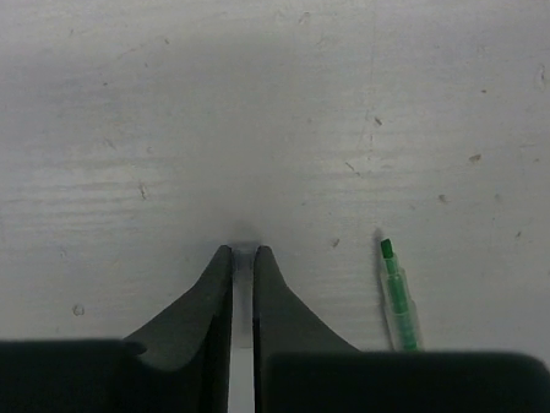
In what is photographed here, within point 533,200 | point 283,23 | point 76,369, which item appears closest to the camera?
point 76,369

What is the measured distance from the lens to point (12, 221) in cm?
14.3

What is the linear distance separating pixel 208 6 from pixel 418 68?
61mm

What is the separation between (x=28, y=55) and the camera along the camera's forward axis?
0.128 metres

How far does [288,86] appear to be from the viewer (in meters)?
0.136

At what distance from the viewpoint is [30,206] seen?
0.142m

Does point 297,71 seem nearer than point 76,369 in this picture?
No

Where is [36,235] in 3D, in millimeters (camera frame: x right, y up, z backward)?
(-73, -9, -145)

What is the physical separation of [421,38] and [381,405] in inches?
4.85

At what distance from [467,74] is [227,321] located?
0.328ft

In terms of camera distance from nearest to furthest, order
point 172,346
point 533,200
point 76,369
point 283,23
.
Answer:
point 76,369 < point 172,346 < point 283,23 < point 533,200

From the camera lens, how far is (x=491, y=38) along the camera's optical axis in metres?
0.135

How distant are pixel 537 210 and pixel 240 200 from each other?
0.310 ft

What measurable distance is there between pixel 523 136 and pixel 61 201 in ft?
0.462

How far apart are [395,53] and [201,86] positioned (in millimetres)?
55

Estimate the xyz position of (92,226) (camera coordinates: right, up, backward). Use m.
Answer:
(-0.056, -0.006, -0.145)

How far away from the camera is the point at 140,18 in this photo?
0.128 metres

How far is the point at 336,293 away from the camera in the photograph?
0.158m

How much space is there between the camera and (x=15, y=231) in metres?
0.144

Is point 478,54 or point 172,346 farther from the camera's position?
point 478,54

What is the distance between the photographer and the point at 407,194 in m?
0.148

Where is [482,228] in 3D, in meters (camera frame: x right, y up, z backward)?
(0.066, -0.007, -0.154)

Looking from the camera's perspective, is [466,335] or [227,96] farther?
[466,335]
